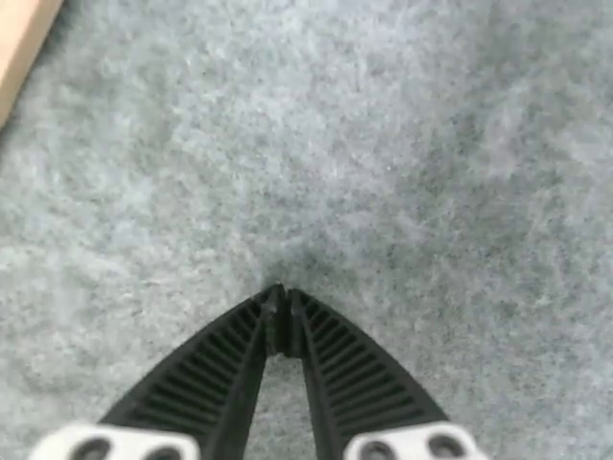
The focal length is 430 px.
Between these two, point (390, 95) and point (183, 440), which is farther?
point (390, 95)

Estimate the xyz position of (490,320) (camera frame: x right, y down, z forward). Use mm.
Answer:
(52, 27, 128)

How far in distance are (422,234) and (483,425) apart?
0.062m

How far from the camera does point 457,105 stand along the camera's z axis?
120mm

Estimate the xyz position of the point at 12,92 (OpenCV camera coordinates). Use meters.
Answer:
(-0.074, -0.034, 0.105)

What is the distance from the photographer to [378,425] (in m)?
0.079

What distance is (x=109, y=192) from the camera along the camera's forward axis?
0.372 feet

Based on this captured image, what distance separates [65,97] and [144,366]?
0.074m

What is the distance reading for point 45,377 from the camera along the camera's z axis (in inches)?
4.63

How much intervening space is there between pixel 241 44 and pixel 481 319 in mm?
102

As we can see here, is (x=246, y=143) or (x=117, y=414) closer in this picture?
(x=117, y=414)

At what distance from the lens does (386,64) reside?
0.118 meters

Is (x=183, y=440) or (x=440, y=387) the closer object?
(x=183, y=440)

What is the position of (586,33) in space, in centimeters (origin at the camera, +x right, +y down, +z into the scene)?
(7.6, -5.5, 12.1)

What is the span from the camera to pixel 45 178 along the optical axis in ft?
0.366

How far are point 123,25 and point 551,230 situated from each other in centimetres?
12.9

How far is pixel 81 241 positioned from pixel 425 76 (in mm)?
102

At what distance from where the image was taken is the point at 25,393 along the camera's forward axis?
0.387ft

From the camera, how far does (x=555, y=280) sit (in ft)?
0.420

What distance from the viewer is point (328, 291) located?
0.399 ft

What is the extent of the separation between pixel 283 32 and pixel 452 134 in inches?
2.12
